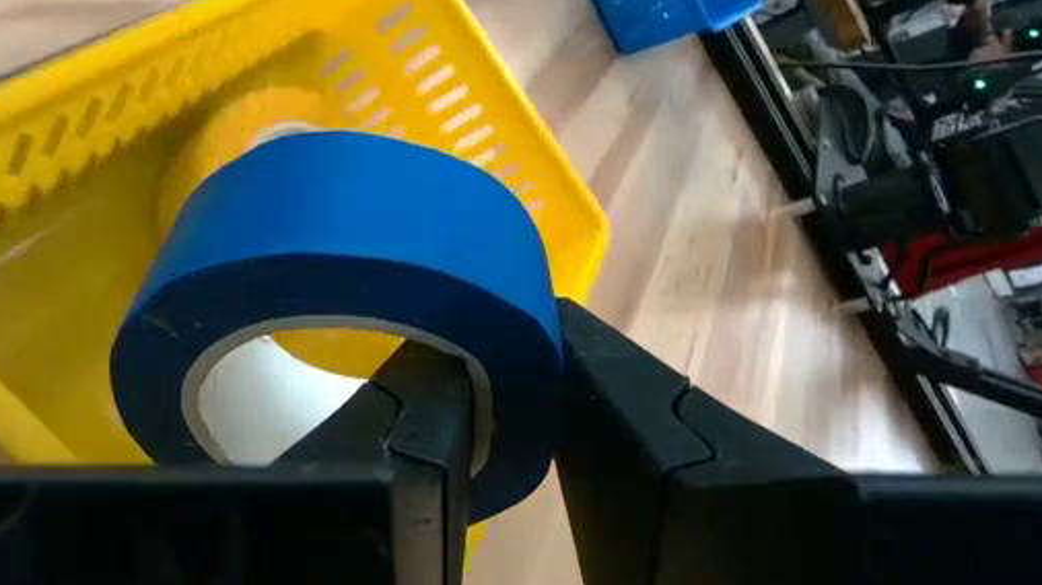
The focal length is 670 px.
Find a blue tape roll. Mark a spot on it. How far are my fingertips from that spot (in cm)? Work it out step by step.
Where the fingertips would meet: pixel (505, 341), depth ≈ 11.0 cm
Blue tape roll: pixel (344, 227), depth ≈ 7.2 cm
Forward = object depth - fingertip depth = 7.2 - 11.0 = -3.8 cm
Right of the fingertips ≈ -2.1 cm
Down from the fingertips ≈ -1.9 cm
Straight-line distance = √(forward² + right² + down²) = √((-3.8)² + (-2.1)² + (-1.9)²) = 4.7 cm
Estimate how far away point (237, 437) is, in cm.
10.1
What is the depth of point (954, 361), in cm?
59.6
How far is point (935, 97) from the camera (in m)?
1.48
